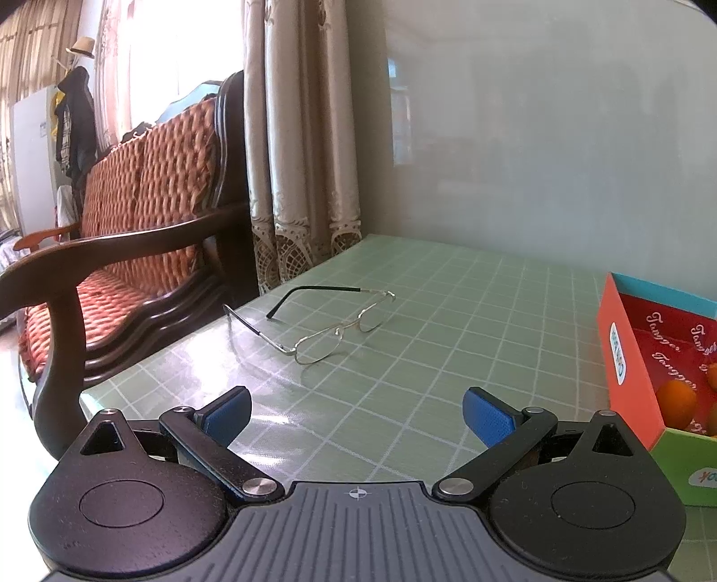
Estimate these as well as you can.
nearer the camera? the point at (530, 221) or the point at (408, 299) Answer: point at (408, 299)
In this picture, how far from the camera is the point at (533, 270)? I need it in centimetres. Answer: 43.6
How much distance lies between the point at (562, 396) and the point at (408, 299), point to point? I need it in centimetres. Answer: 19.7
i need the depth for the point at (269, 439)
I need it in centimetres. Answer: 19.4
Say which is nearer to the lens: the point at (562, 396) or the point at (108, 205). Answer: point at (562, 396)
